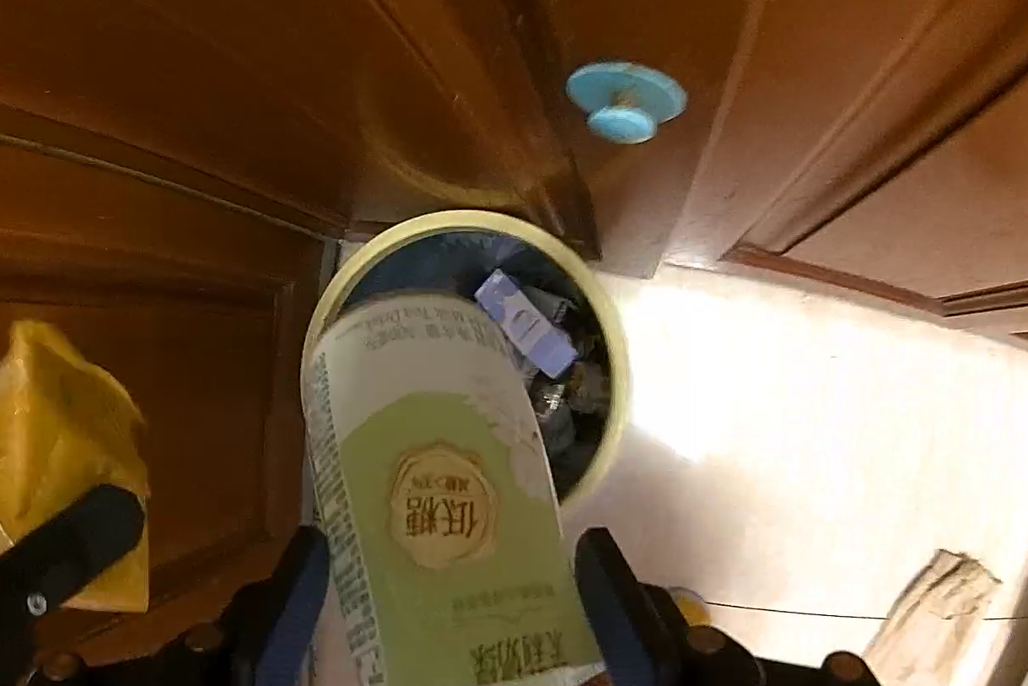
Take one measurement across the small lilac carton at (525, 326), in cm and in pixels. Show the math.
Physical size ≈ 10.7 cm
Edge pixels: (484, 285), (567, 368)
Size in the image = √((567 − 484)² + (368 − 285)²) = 117 px
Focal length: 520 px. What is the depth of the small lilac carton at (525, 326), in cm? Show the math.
Distance from the camera = focal length × physical size ÷ size in the image = 520 × 10.7 ÷ 117 = 47.6 cm
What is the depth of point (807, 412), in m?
0.466
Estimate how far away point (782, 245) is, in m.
0.324
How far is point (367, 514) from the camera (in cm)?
10.9
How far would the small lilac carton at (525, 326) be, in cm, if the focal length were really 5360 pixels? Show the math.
Distance from the camera = focal length × physical size ÷ size in the image = 5360 × 10.7 ÷ 117 = 490.2 cm
